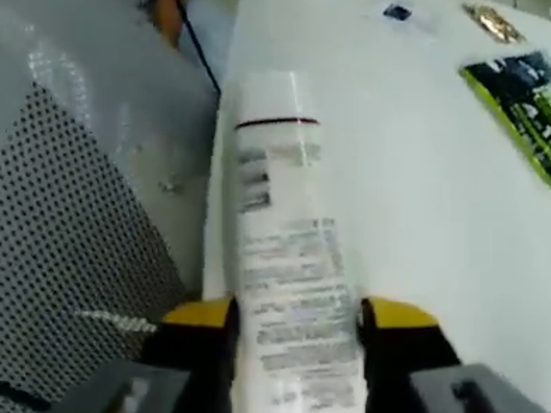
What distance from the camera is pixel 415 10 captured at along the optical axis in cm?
20.2

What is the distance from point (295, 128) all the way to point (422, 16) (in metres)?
0.183

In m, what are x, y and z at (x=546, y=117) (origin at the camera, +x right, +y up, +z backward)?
(0.210, 0.062, -0.149)

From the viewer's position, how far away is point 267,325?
109 millimetres

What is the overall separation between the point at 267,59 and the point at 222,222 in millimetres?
116

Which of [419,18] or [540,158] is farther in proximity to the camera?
[419,18]

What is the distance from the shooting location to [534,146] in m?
0.141

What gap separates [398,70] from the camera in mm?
172

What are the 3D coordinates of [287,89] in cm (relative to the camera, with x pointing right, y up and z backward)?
(0.6, 6.8, -16.2)

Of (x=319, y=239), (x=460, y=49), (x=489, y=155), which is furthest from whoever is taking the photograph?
(x=460, y=49)

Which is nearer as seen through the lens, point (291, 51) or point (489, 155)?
point (489, 155)

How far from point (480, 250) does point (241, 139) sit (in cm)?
13.8

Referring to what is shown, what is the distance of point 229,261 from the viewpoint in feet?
0.420

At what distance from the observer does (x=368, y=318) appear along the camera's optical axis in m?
0.101

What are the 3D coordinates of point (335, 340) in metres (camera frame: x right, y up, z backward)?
(0.022, -0.052, -0.103)

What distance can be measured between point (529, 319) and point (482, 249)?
0.054 m

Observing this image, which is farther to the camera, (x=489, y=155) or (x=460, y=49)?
(x=460, y=49)

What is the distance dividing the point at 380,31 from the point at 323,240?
176 mm

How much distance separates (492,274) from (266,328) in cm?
11.6

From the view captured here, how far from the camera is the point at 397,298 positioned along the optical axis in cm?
12.3

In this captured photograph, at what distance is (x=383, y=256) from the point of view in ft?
0.428

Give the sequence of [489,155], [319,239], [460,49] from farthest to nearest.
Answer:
[460,49]
[489,155]
[319,239]

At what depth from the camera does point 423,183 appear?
0.142 m
